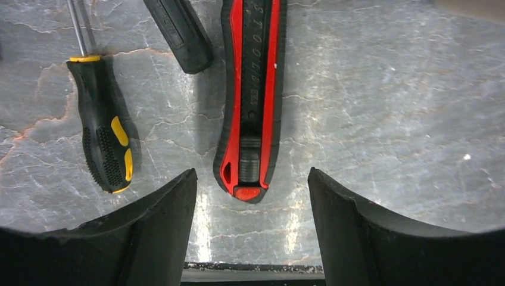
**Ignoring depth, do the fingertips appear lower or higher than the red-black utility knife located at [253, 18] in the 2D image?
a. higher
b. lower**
b

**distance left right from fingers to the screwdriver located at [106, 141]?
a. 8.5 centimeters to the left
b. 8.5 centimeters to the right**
a

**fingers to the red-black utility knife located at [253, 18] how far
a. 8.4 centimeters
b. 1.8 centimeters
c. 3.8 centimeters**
a

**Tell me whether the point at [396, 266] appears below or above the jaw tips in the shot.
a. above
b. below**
b

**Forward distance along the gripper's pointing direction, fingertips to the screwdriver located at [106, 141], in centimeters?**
1.5 centimeters

